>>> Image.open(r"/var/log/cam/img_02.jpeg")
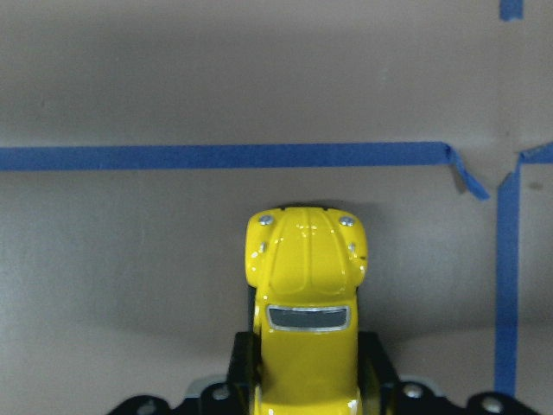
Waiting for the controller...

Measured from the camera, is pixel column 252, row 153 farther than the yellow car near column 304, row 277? Yes.
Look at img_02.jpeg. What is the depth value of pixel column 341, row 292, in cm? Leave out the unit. 14
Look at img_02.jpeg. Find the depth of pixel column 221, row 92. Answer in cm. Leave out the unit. 17
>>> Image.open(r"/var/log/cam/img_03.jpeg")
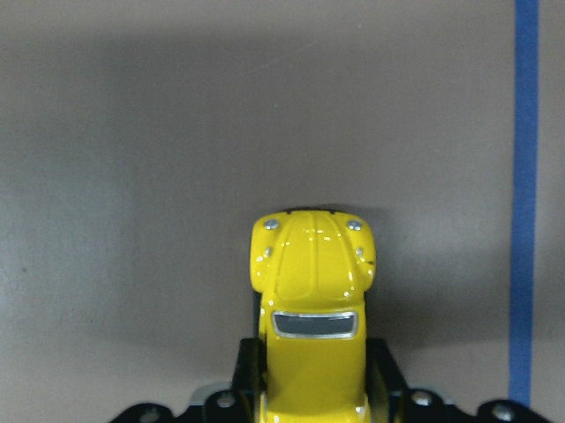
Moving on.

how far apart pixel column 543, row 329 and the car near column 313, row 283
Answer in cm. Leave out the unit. 11
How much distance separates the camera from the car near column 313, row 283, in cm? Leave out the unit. 14
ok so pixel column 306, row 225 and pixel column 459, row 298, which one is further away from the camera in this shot pixel column 459, row 298
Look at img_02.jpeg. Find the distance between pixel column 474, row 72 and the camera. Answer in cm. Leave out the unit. 17
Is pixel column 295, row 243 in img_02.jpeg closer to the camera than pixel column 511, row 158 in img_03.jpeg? Yes.
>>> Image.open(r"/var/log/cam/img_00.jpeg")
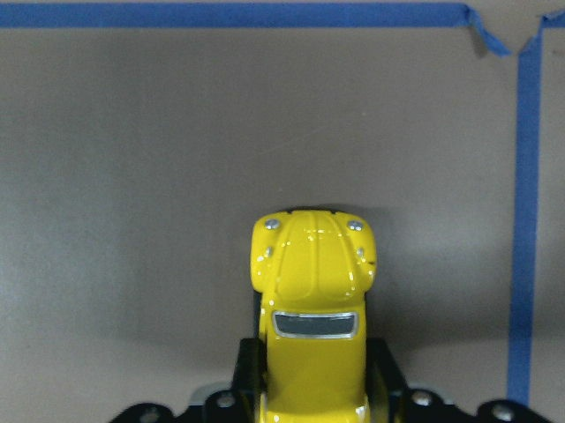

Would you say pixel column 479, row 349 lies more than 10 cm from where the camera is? Yes.
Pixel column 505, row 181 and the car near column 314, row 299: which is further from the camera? pixel column 505, row 181
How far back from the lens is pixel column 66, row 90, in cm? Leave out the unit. 17
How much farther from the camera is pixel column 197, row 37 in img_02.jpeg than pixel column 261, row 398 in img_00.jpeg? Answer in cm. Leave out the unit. 3
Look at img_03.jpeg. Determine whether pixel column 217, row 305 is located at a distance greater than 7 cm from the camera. Yes.
